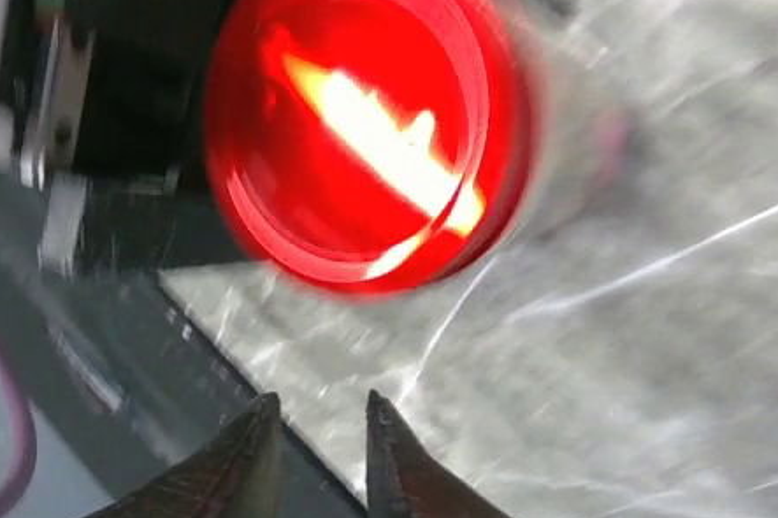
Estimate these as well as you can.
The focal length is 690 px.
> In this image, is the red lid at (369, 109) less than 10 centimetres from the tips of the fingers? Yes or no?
yes
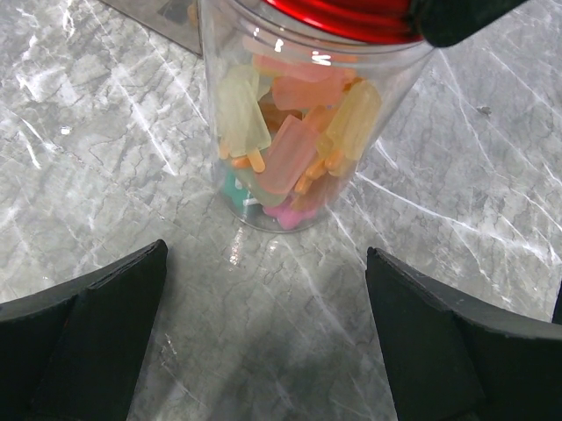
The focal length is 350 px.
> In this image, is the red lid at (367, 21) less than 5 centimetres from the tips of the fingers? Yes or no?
no
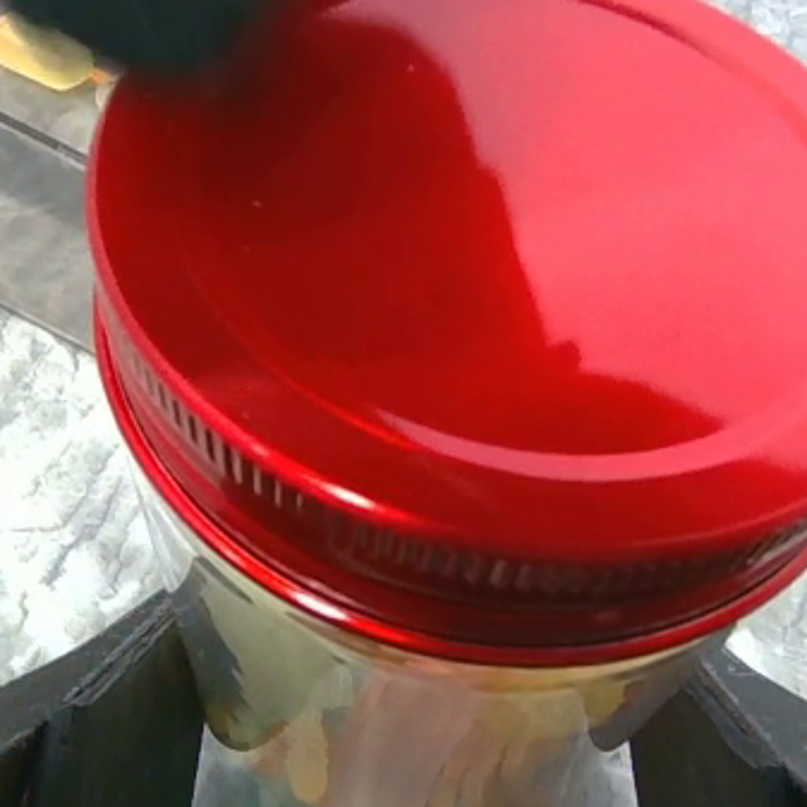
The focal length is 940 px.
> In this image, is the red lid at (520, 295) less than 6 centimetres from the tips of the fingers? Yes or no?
no
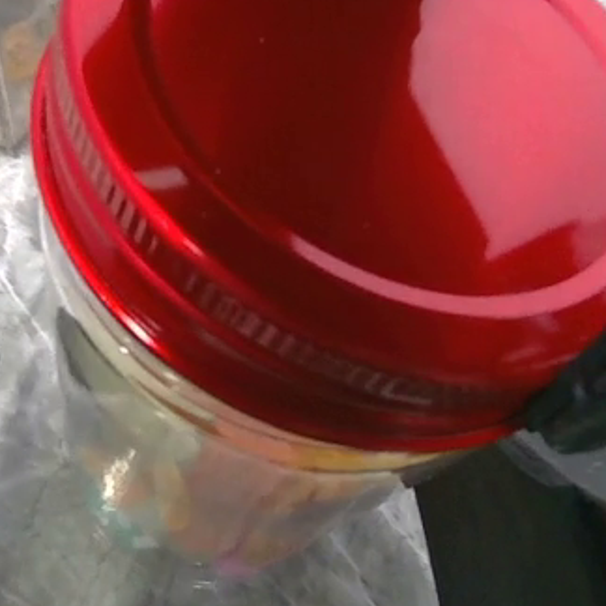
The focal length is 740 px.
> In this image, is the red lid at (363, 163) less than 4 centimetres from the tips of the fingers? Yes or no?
no
